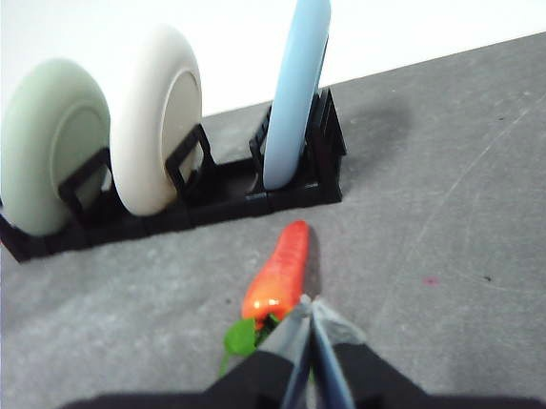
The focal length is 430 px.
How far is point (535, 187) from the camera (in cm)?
35.2
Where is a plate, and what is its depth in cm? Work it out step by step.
Location: (55, 124)
Opposite edges: (8, 219), (85, 72)
Span in pixels = √((85 − 8)² + (219 − 72)²) = 166 px
Actual span ≈ 17.6 cm
Distance from the camera = focal length × actual span / span in pixels = 430 × 17.6 / 166 = 45.6 cm
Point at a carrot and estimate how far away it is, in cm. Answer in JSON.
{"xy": [273, 293], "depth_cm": 28.6}
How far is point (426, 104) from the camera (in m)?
0.561
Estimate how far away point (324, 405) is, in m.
0.104
